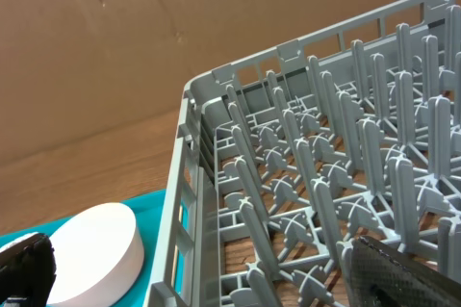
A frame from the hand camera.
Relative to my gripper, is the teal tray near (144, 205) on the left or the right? left
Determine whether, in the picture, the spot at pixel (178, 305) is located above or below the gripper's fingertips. below
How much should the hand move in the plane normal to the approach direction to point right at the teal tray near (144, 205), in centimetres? left by 7.5, down by 17.8
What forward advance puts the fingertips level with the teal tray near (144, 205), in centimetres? 26.1
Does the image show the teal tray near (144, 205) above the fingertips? yes
